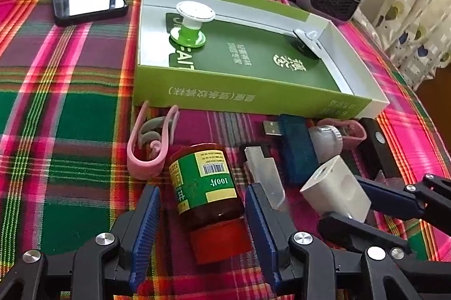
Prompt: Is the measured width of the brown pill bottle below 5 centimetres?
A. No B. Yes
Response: B

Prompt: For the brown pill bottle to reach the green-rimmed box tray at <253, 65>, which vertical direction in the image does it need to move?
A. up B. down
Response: A

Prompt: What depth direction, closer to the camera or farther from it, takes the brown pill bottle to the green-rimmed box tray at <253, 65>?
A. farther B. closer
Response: A

